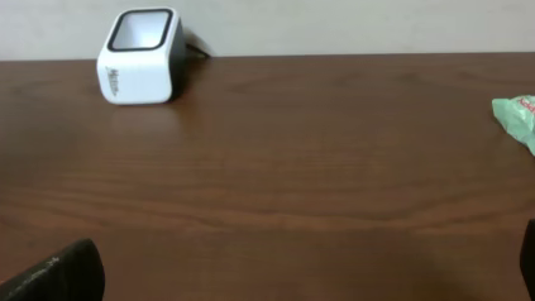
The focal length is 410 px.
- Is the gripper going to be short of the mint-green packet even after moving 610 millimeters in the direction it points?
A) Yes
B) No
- B) No
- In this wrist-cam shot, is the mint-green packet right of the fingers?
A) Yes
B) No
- A) Yes
